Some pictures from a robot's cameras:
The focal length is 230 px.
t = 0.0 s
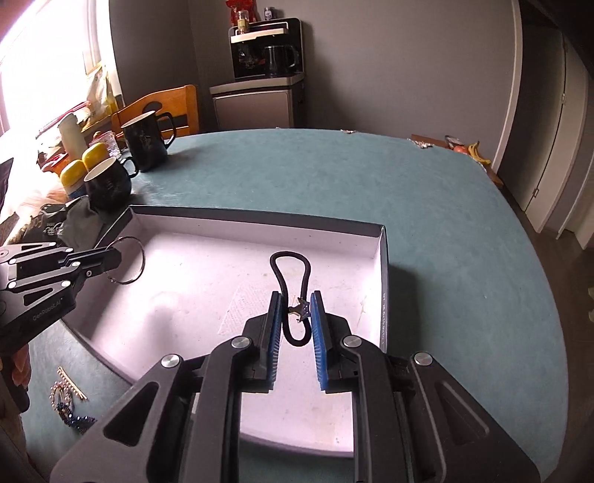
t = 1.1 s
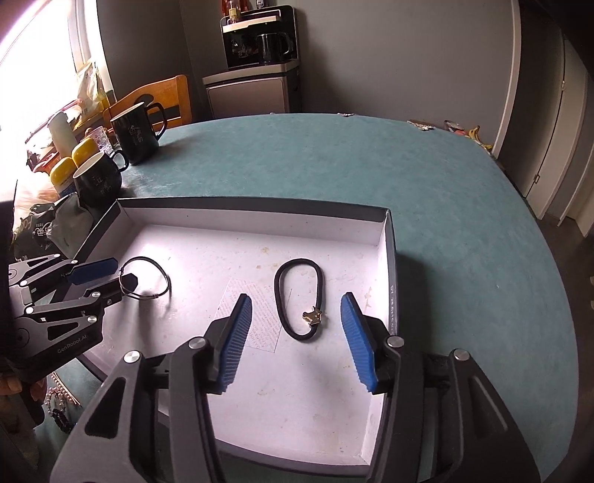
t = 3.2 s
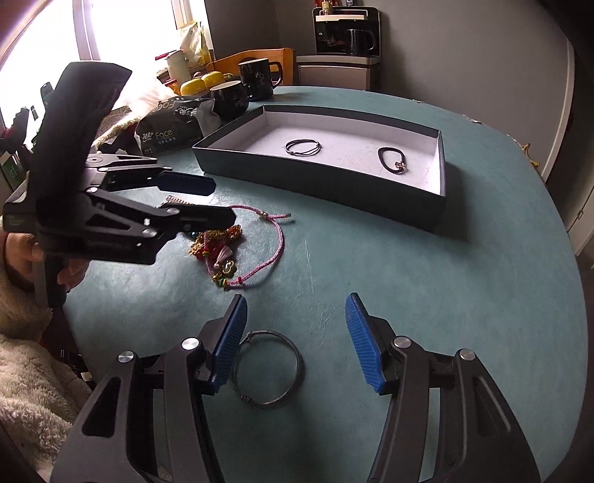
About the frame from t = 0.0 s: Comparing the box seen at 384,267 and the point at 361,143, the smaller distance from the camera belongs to the box seen at 384,267.
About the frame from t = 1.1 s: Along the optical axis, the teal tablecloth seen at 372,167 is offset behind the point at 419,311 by 12.2cm.
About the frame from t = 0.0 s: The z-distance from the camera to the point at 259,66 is 96.7cm.
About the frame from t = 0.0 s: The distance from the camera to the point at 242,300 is 18.2cm.
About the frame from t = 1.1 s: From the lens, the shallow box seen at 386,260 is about 14.5cm away.
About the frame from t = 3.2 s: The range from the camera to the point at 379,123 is 27.8cm.
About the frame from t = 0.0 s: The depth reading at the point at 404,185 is 28.7cm.
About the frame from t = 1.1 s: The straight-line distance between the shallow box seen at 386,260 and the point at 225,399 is 14.0cm.
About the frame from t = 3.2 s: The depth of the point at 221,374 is 6.9cm.
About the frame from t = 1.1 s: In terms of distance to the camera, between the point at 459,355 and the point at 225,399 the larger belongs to the point at 225,399.
